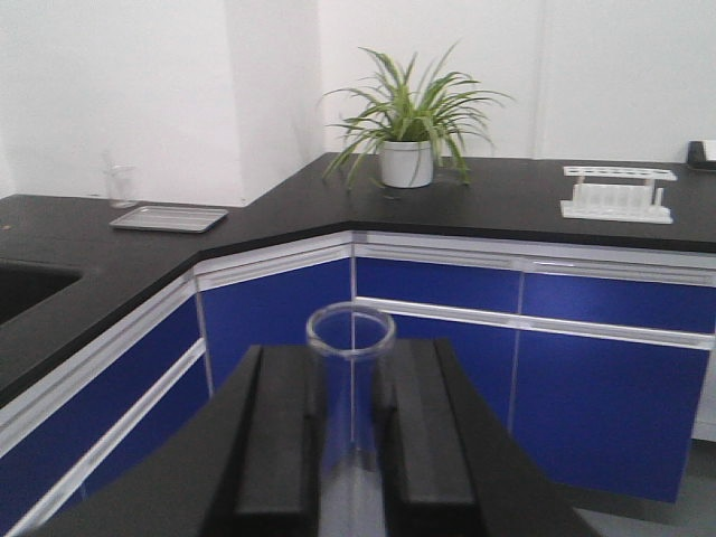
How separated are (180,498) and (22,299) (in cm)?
119.0

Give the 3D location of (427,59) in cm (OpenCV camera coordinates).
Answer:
(26.8, -60.4, 181.8)

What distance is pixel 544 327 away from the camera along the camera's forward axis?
1.276 m

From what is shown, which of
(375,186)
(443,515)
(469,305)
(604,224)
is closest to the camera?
(443,515)

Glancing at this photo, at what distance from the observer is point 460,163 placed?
1.599 meters

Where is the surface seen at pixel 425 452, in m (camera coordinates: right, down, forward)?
(0.011, 0.030, 0.079)

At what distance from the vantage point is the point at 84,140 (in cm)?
144.6

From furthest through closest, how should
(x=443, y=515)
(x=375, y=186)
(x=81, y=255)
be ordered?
1. (x=375, y=186)
2. (x=81, y=255)
3. (x=443, y=515)

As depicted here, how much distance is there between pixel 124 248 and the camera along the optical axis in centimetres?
114.2

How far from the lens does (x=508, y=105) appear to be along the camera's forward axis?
180.1 centimetres

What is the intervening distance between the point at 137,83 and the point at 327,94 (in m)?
0.751

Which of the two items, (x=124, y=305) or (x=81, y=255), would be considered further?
(x=81, y=255)

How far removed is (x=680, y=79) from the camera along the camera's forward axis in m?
1.649

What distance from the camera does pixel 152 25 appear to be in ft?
4.192

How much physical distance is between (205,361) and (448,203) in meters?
0.695

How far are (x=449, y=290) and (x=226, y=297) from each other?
0.516 meters

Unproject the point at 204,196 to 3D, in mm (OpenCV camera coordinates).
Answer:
(-361, -121, 1408)

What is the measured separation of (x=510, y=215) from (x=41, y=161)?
4.056ft

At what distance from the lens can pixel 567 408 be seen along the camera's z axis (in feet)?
4.375

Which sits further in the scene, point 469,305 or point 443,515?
point 469,305

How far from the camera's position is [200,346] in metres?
1.215

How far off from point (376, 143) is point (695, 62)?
0.973m
